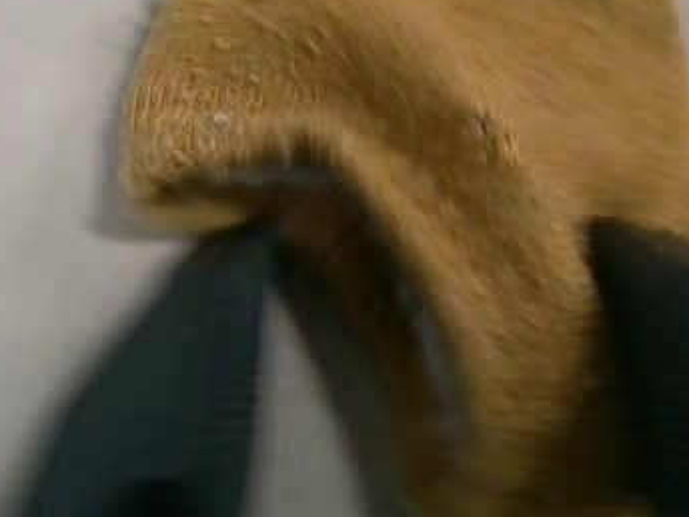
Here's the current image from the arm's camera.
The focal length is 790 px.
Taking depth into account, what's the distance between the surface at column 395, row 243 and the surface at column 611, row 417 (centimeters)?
3.1 cm
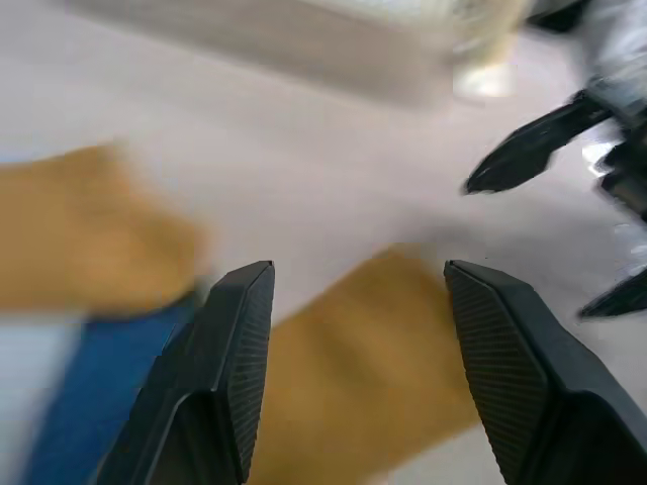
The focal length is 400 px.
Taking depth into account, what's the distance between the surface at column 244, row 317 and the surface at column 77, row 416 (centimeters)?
10.4 cm
